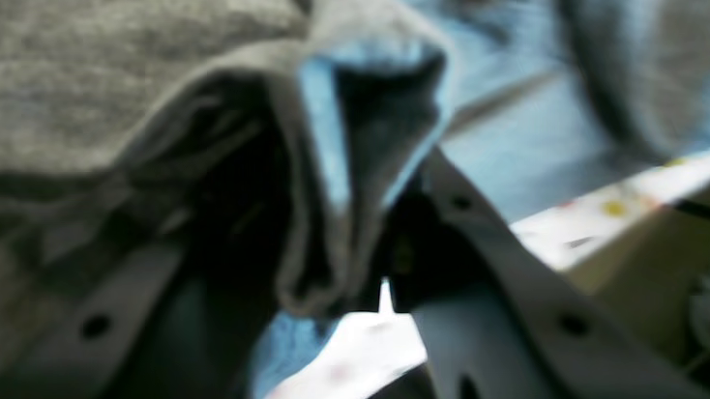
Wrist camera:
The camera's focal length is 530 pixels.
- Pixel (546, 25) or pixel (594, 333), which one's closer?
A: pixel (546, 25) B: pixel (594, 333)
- B
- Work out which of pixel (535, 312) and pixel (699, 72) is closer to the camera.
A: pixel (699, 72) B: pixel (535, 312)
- B
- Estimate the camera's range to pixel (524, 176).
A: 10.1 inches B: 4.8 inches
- A
